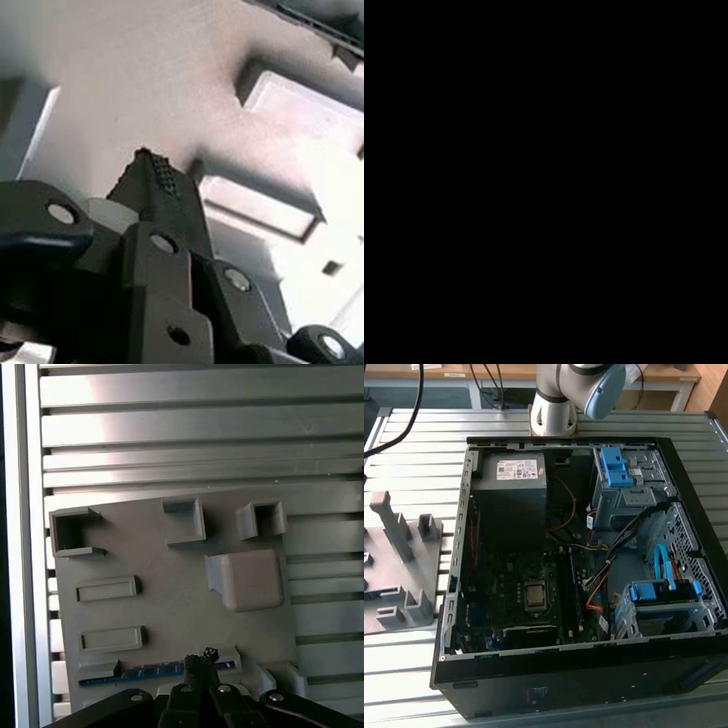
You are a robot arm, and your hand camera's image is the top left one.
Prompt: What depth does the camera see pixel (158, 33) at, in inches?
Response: Approximately 10.4 in

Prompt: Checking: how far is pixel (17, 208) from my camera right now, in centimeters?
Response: Approximately 11.0 cm

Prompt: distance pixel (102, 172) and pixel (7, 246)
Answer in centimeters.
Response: Approximately 18.8 cm

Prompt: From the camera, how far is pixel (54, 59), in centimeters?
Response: Approximately 26.6 cm

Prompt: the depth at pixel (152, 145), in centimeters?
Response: Approximately 28.4 cm

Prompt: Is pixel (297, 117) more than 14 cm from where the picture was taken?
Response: Yes

